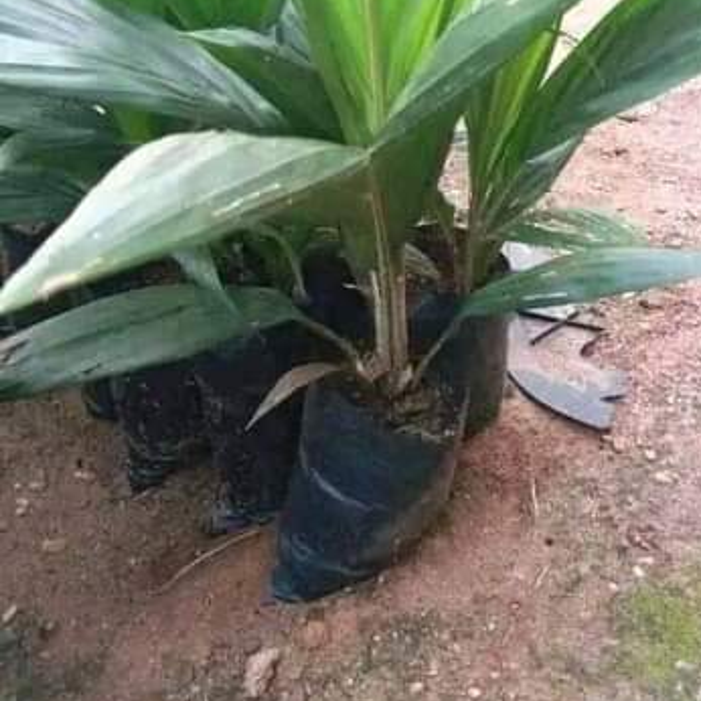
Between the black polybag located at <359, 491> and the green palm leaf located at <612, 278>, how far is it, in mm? 287 mm
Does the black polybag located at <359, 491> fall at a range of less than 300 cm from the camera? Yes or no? yes
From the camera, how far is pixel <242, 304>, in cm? 150.6 cm
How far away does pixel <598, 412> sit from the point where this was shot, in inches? 69.5 in
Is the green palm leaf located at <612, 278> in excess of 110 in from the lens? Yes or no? no
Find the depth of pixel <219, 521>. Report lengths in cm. 171.7 cm
